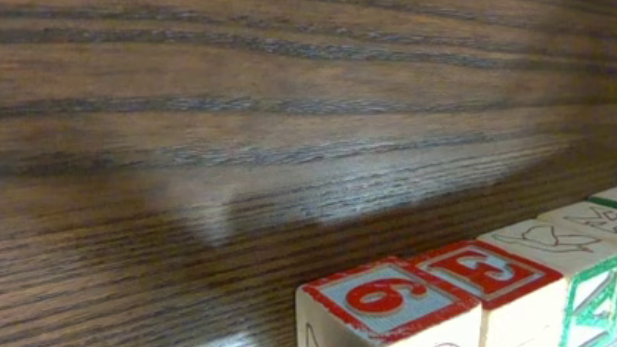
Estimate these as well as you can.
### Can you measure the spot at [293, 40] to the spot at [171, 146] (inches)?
1.2 in

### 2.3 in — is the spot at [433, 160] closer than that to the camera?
no

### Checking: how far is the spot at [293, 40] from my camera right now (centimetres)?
9.6 cm

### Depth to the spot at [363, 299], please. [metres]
0.100 m

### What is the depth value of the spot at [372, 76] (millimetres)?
108 mm

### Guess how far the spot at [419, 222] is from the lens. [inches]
4.9 in

